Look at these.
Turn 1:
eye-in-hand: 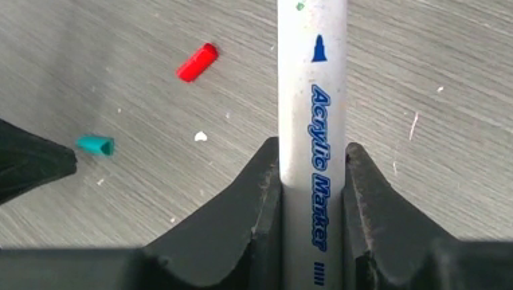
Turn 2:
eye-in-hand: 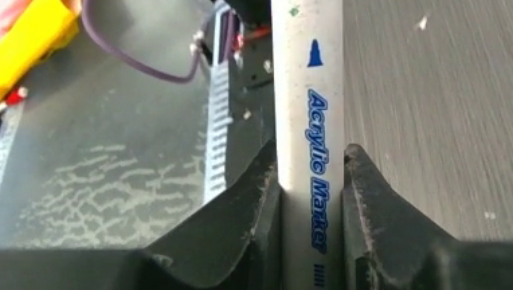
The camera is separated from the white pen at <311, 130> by 10.5 centimeters.
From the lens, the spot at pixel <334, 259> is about 11.0 centimeters away.
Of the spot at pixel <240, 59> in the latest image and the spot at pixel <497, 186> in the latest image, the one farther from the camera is the spot at pixel <240, 59> in the latest image.
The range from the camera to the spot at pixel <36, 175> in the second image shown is 75.0 centimeters.
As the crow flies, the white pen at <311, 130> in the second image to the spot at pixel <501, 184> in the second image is 33.1 centimeters.
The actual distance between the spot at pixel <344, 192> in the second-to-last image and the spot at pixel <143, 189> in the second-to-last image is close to 34.5 centimeters.
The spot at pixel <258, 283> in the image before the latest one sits 7.8 centimeters from the camera.
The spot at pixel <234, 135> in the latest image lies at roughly 57.1 centimeters from the camera.
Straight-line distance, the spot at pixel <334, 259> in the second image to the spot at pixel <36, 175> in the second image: 69.8 centimeters.
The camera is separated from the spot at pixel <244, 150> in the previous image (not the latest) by 38.3 centimeters.
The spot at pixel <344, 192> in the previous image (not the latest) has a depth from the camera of 10.7 centimeters.
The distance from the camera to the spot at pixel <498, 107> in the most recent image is 41.9 centimeters.
